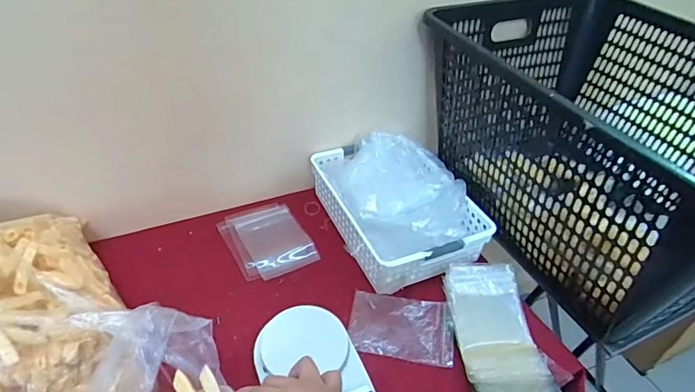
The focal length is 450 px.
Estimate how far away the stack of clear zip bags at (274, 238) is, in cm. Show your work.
Edges: (233, 255), (302, 227)
Physical size ≈ 12.9 cm
Size in the image = √((302 - 233)² + (255 - 227)²) = 74 px
Depth = focal length × physical size / size in the image = 450 × 12.9 / 74 = 78.4 cm
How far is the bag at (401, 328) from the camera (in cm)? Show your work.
Edges: (349, 322), (453, 336)
Physical size ≈ 15.1 cm
Size in the image = √((453 - 349)² + (336 - 322)²) = 105 px
Depth = focal length × physical size / size in the image = 450 × 15.1 / 105 = 64.7 cm
